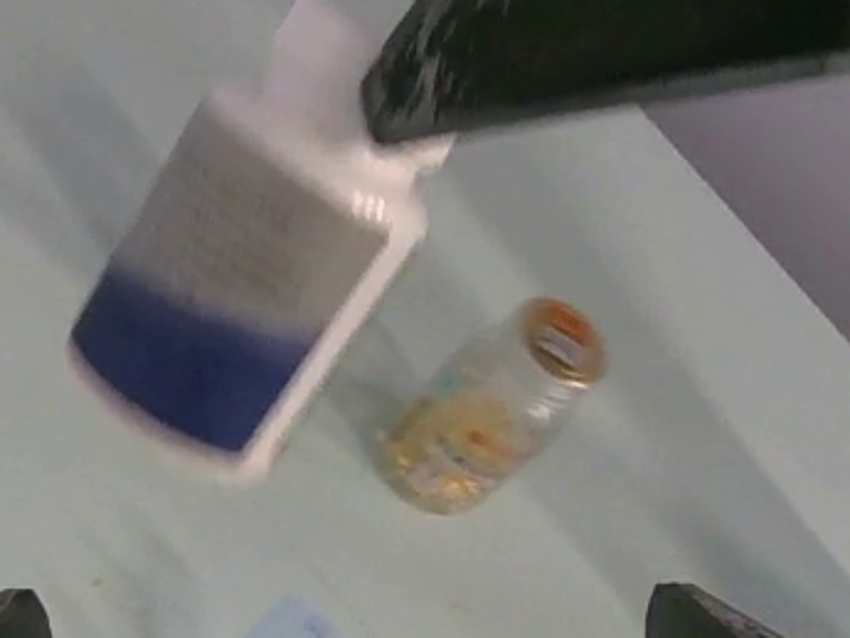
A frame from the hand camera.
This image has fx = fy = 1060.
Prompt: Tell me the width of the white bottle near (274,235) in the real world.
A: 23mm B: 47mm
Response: B: 47mm

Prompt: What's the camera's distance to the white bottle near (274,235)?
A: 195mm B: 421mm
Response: A: 195mm

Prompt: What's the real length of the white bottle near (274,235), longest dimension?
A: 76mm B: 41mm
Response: A: 76mm

